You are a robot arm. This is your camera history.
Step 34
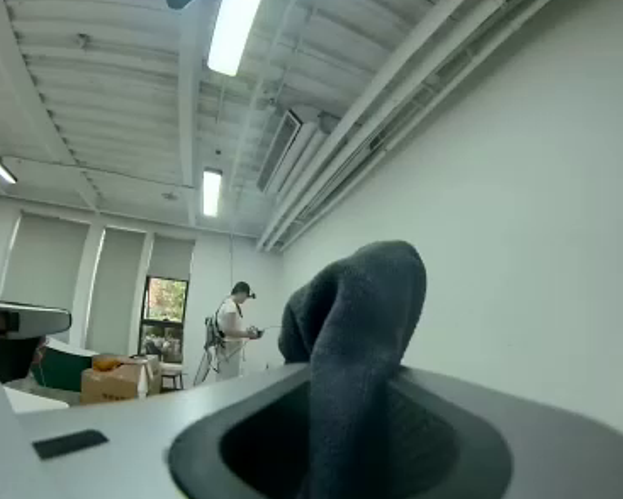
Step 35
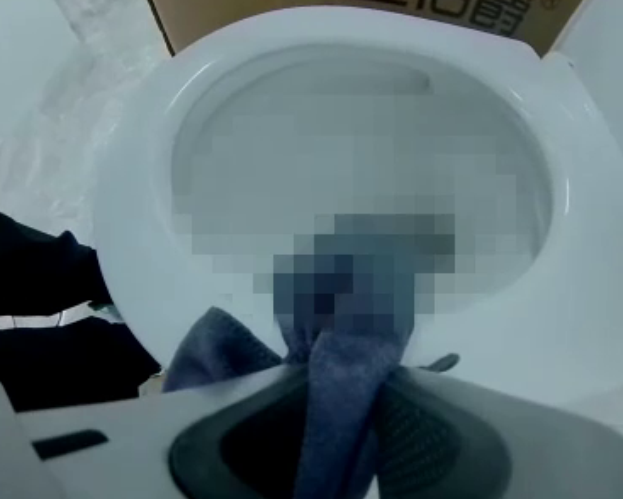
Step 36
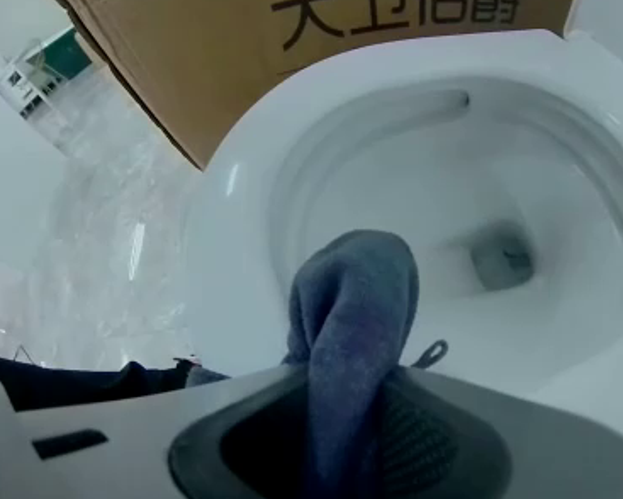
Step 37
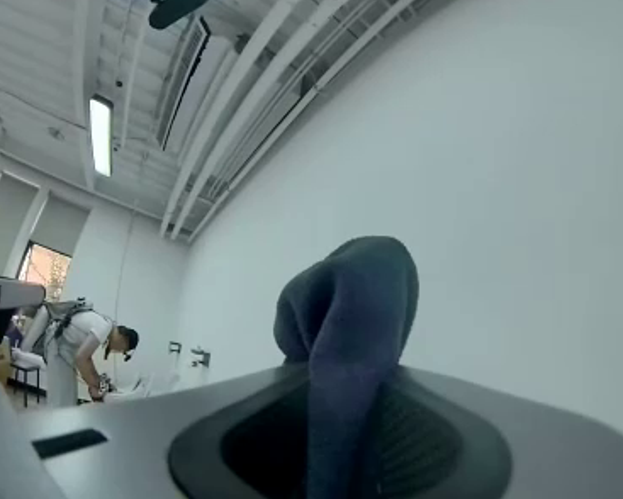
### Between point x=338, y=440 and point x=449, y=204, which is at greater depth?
point x=449, y=204

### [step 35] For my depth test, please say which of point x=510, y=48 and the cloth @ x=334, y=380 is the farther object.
point x=510, y=48

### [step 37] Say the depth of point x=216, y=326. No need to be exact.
approx. 158 centimetres

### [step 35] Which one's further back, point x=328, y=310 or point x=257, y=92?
point x=257, y=92

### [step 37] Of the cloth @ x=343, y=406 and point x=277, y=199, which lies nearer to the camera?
the cloth @ x=343, y=406

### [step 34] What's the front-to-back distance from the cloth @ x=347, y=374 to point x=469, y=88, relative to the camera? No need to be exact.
approx. 110 centimetres

